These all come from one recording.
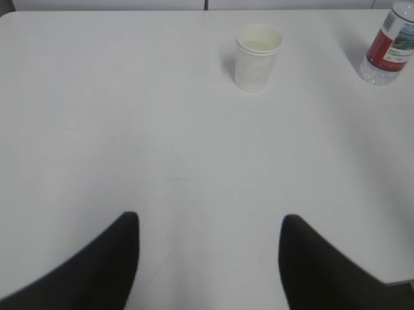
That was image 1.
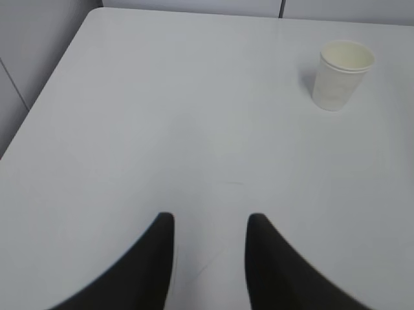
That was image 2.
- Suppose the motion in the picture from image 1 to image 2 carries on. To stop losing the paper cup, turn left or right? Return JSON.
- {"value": "right"}
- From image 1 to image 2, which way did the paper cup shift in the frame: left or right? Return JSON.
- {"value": "right"}
